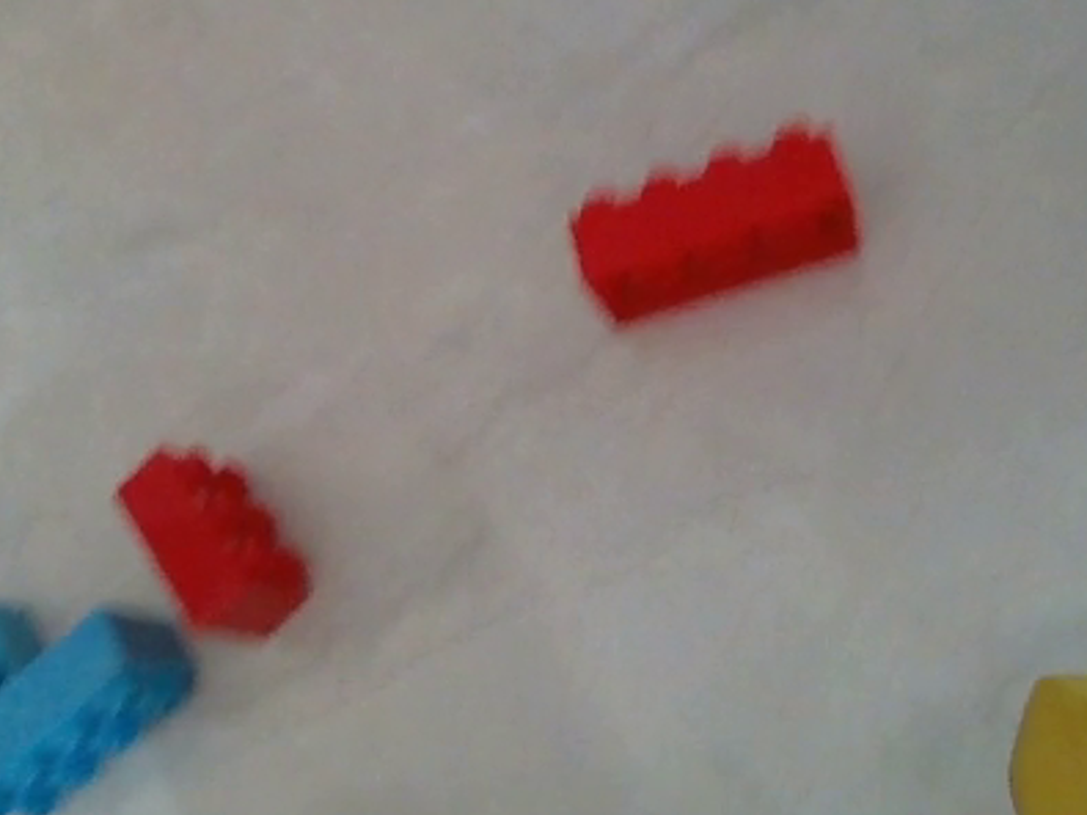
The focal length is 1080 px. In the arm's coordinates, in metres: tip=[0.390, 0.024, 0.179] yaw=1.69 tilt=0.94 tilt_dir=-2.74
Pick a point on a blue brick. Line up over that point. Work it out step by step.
Blue brick: at (116, 673)
Where the gripper would land: (741, 791)
Offset right in the picture ≈ -0.145 m
Offset up in the picture ≈ 0.028 m
Picture right, in the arm's axes = (cos(yaw), sin(yaw)) = (cos(1.69), sin(1.69)) = (-0.119, 0.993)
Picture up, in the arm's axes = (-sin(yaw), cos(yaw)) = (-0.993, -0.119)
Move = offset right * picture right + offset up * picture up = -0.145 * (-0.119, 0.993) + 0.028 * (-0.993, -0.119) = (-0.011, -0.147) m
New position = tip + move = (0.390, 0.024) + (-0.011, -0.147) = (0.379, -0.123) m
Distance to move = sqrt((-0.011)^2 + (-0.147)^2) = 0.147 m
Lined up before moving (within 0.02 m)? 0.147 >= 0.02, so no
